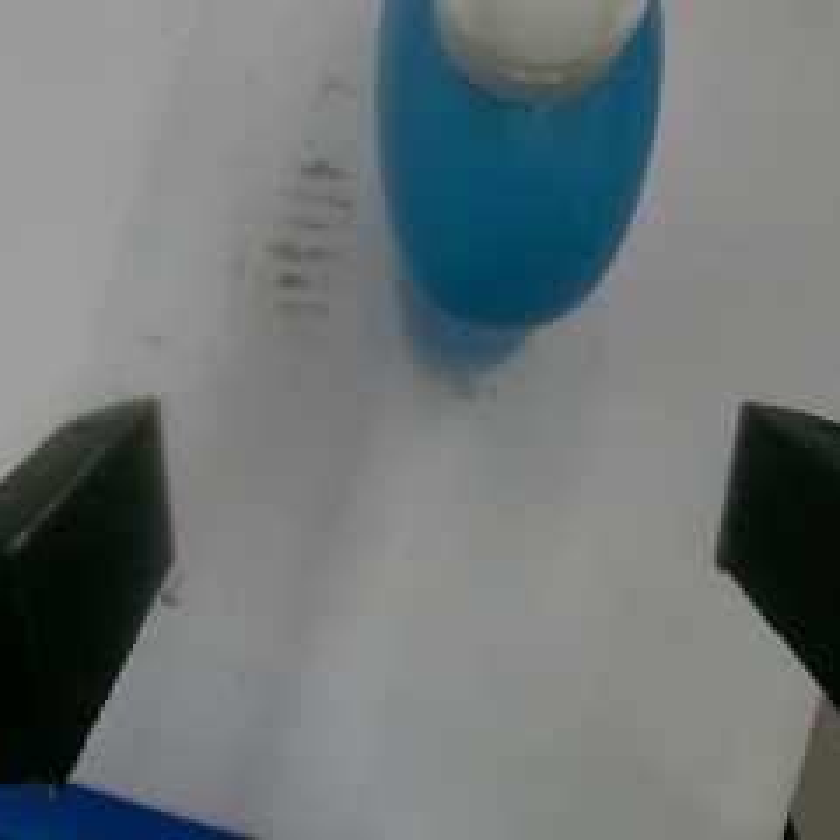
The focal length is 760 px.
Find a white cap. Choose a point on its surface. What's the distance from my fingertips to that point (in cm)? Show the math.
Where the fingertips would meet: at (436, 470), depth ≈ 11.4 cm
White cap: at (533, 47), depth ≈ 11.0 cm
Ahead = object depth - fingertip depth = 11.0 - 11.4 = -0.4 cm
Right of the fingertips ≈ 1.4 cm
Down from the fingertips ≈ -6.2 cm
Straight-line distance = sqrt(ahead^2 + right^2 + down^2) = sqrt((-0.4)^2 + 1.4^2 + (-6.2)^2) = 6.4 cm
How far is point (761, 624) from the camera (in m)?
0.293
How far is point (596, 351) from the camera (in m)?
0.295
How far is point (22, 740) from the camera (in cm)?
7.4
